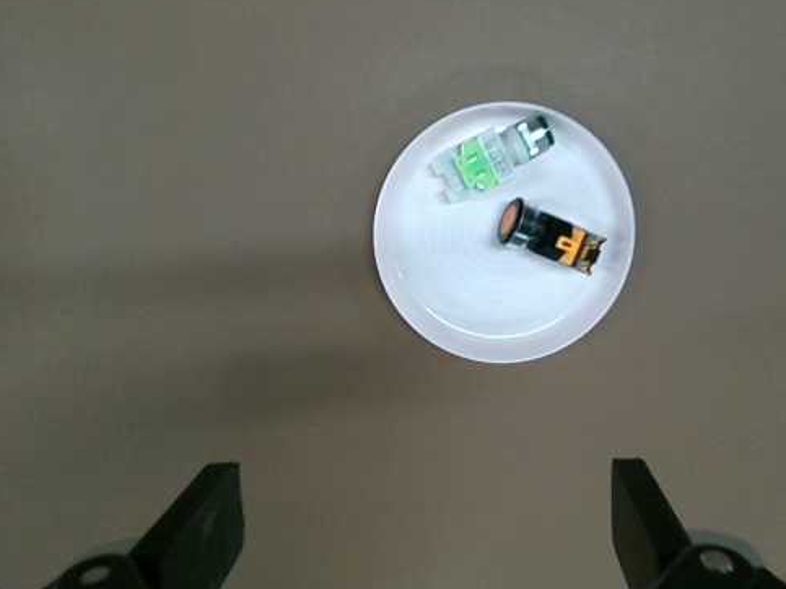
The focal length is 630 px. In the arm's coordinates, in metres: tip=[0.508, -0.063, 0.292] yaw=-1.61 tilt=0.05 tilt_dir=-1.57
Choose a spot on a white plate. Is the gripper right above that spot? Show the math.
White plate: at (448, 257)
Going straight down, the gripper lands at: (428, 280)
Gap right in the picture: about 0.015 m
Gap up in the picture: about 0.016 m
Picture right, in the arm's axes = (cos(yaw), sin(yaw)) = (cos(-1.61), sin(-1.61)) = (-0.039, -0.999)
Picture up, in the arm's axes = (-sin(yaw), cos(yaw)) = (0.999, -0.039)
Move = gap right * picture right + gap up * picture up = 0.015 * (-0.039, -0.999) + 0.016 * (0.999, -0.039) = (0.015, -0.016) m
New position = tip + move = (0.508, -0.063) + (0.015, -0.016) = (0.523, -0.079) m
Distance to move = sqrt(0.015^2 + (-0.016)^2) = 0.022 m
Lined up (within 0.02 m)? 0.022 >= 0.02, so no
